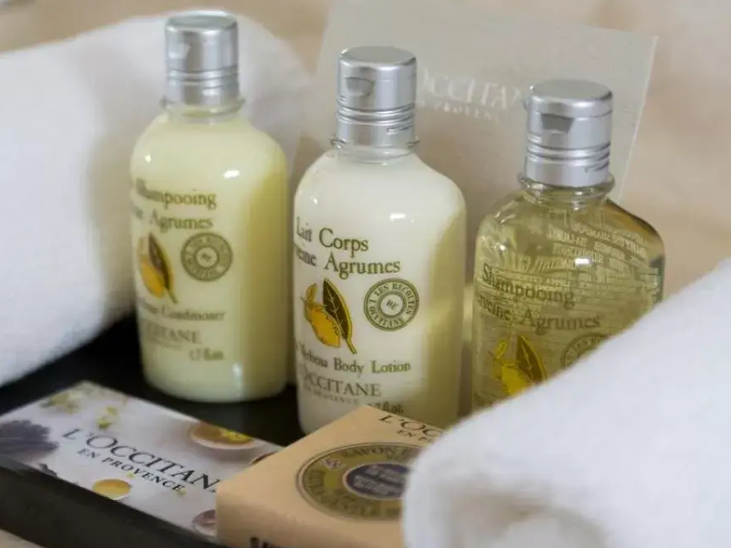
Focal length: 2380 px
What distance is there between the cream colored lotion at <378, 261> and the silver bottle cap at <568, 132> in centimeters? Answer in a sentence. A string stretched from the cream colored lotion at <378, 261> to the silver bottle cap at <568, 132> would measure 6.2 cm.
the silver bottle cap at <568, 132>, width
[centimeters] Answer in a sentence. The physical width of the silver bottle cap at <568, 132> comes out to 2.1 cm.
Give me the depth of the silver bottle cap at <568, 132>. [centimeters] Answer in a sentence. From the viewpoint of this photo, the silver bottle cap at <568, 132> is 58.4 cm away.
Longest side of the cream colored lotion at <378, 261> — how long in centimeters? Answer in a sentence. The maximum extent of the cream colored lotion at <378, 261> is roughly 9.3 cm.
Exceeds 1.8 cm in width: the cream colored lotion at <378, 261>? yes
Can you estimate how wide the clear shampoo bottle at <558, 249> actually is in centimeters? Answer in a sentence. The span of the clear shampoo bottle at <558, 249> from edge to edge is 4.7 cm.
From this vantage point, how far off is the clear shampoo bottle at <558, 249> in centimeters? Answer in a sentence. The camera depth at the clear shampoo bottle at <558, 249> is 59.6 cm.
